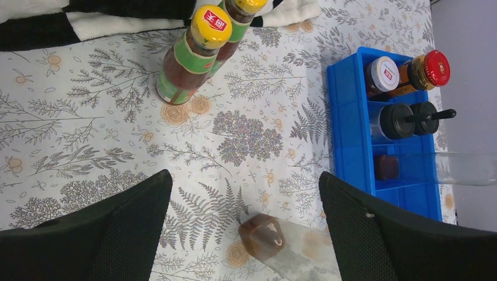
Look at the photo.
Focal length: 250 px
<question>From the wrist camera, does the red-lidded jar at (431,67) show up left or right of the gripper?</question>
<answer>Right</answer>
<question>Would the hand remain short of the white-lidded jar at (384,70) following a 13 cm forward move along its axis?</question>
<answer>Yes</answer>
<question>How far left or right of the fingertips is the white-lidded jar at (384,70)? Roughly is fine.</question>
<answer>23 cm right</answer>
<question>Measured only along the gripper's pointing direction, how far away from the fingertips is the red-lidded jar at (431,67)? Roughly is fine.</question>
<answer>29 cm</answer>
